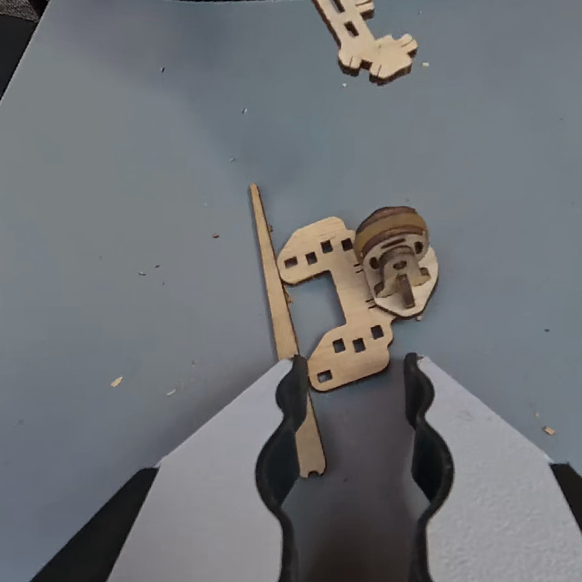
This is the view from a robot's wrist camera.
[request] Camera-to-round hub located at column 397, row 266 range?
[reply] 0.151 m.
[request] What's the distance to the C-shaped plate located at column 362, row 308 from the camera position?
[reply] 0.159 m.
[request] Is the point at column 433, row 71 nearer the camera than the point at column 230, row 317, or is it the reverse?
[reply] The point at column 230, row 317.
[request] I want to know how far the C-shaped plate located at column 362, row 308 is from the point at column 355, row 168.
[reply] 0.057 m.
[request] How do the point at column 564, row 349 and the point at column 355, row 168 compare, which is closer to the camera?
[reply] The point at column 564, row 349.
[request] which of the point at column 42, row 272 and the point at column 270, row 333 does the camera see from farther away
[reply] The point at column 42, row 272.
